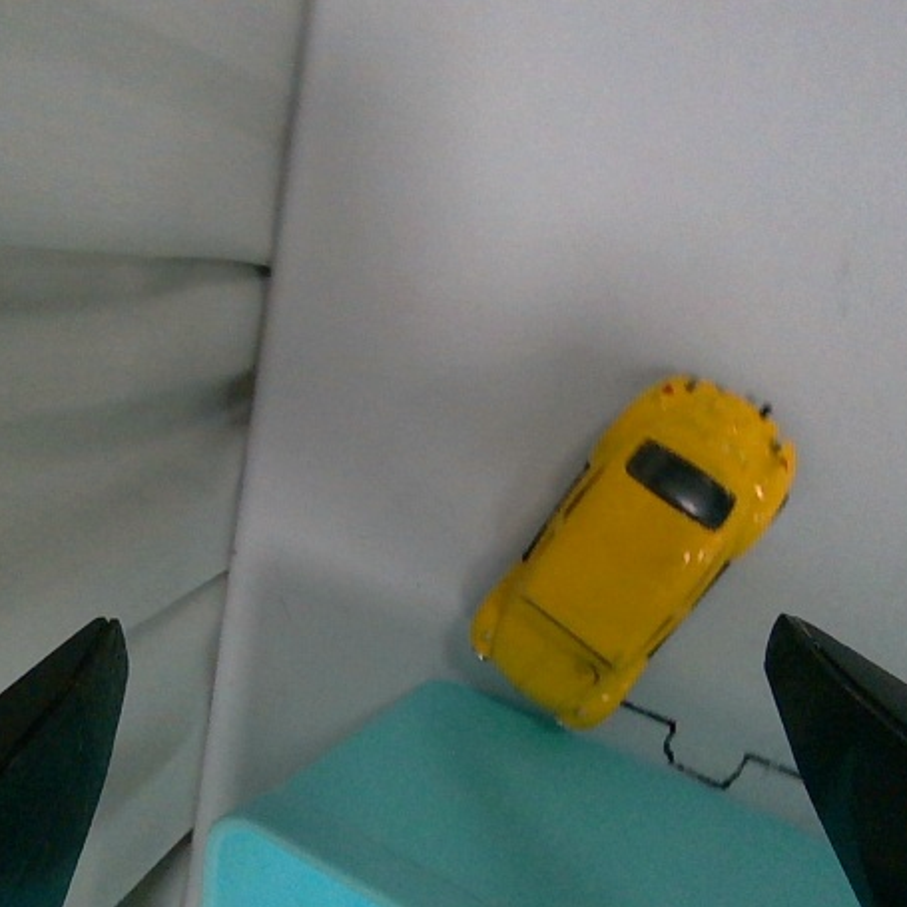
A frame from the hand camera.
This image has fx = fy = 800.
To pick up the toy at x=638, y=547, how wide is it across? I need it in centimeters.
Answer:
approximately 4.0 cm
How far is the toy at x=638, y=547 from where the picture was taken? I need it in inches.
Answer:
approximately 7.5 in
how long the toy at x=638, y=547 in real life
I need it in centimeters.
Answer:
approximately 9.9 cm
